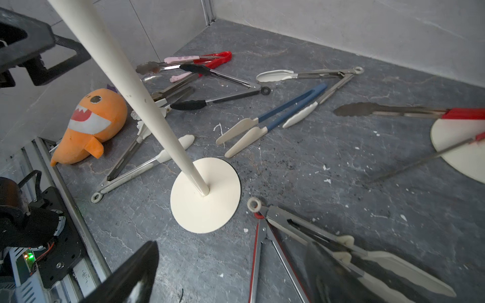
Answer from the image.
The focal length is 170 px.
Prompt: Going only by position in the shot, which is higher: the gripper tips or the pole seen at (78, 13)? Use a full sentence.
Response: The pole seen at (78, 13) is higher in the shot.

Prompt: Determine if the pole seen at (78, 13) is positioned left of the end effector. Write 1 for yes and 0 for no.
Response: 1

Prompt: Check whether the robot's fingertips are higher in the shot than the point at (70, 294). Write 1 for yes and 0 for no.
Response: 1.

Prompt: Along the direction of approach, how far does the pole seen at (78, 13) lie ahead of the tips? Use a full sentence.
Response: Along where the gripper points, the separation between its tips and the pole seen at (78, 13) is 53 millimeters.

